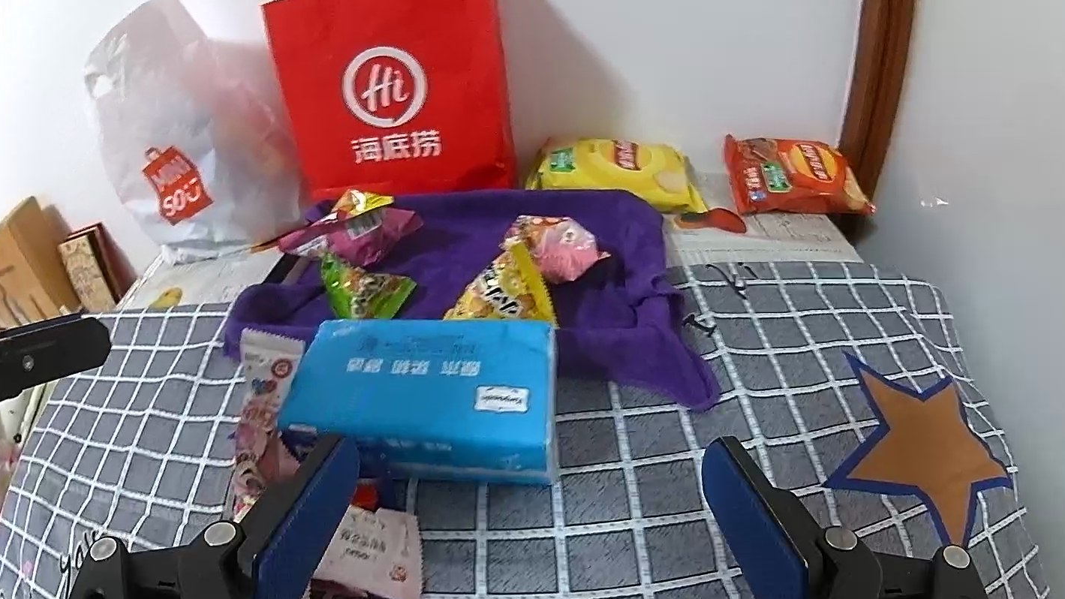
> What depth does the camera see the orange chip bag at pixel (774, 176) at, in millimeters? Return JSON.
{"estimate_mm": 467}
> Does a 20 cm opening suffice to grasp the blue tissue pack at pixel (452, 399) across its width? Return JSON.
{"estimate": true}
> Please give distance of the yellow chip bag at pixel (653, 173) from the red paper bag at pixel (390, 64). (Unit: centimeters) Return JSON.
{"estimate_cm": 29.3}
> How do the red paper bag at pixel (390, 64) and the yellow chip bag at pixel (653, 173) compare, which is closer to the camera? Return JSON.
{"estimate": "red paper bag"}
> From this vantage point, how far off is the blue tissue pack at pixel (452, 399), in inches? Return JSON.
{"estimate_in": 9.2}
